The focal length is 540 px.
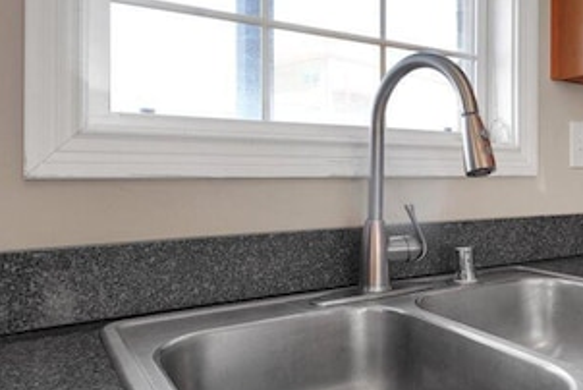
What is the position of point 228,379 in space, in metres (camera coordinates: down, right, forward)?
(0.26, -0.08, 0.82)

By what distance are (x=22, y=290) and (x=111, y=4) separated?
48 centimetres

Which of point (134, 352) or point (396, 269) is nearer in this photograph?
point (134, 352)

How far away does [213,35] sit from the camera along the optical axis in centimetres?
109

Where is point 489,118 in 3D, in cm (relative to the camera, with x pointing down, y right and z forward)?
(-19, 50, 128)

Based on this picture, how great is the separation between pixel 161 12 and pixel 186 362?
2.06 feet

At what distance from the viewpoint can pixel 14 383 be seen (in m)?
0.67

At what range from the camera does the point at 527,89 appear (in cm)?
125

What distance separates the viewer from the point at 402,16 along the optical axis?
1256 mm

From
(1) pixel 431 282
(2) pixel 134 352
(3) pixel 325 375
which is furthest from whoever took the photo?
(1) pixel 431 282

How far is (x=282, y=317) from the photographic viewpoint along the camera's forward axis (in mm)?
861

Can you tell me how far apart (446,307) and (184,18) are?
73 cm

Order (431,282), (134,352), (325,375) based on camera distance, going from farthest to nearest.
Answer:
(431,282) > (325,375) > (134,352)

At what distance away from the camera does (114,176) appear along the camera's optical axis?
2.97 feet

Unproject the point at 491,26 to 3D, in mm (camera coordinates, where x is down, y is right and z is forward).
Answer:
(-438, 518, 1310)

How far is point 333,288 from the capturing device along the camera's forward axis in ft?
3.36

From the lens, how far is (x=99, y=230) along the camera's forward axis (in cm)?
90

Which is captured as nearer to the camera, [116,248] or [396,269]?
[116,248]

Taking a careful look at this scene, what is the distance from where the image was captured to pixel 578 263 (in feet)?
3.95

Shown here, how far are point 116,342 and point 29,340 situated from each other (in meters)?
0.13

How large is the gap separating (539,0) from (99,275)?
1.17m

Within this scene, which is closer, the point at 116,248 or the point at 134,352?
the point at 134,352

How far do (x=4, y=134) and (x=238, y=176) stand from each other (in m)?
0.34
